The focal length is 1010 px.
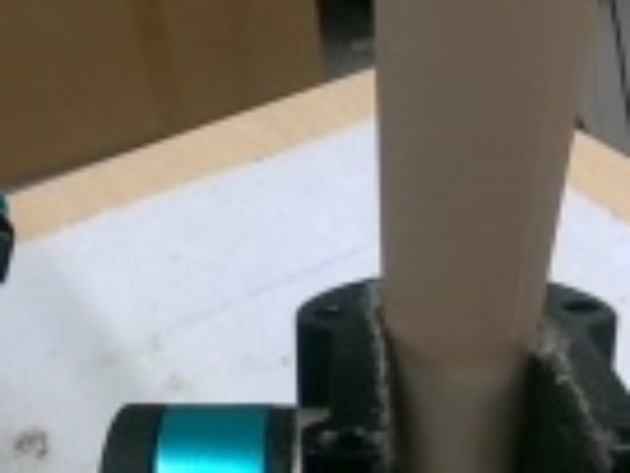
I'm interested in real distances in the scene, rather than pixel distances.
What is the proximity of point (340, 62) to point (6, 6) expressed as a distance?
76.8 centimetres

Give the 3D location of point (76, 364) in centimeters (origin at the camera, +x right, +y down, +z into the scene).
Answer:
(-12.2, 6.6, 51.6)

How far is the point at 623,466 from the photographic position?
7.4 cm

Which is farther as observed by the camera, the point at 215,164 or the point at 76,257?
the point at 215,164

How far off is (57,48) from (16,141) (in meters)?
0.200

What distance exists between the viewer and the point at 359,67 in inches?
91.41

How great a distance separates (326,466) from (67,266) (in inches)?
21.20

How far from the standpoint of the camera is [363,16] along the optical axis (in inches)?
100.05

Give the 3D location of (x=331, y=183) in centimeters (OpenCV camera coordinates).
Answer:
(1.1, -3.2, 63.6)

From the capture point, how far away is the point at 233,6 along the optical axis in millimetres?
2077

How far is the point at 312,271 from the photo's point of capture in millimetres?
559

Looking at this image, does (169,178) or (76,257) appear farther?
(169,178)

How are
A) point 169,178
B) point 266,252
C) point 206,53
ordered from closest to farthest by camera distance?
point 266,252, point 169,178, point 206,53

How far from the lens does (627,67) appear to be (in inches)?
87.43

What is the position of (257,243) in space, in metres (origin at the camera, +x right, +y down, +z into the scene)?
(-0.033, 0.005, 0.589)

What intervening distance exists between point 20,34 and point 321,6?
0.883 meters

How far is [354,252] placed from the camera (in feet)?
1.866

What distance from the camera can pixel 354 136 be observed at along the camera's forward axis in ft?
2.238

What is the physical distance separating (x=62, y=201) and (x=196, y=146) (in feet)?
0.344

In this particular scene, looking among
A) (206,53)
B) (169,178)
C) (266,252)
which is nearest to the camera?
(266,252)

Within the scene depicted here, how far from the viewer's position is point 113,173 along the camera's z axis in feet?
2.308

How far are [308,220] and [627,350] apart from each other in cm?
21.1
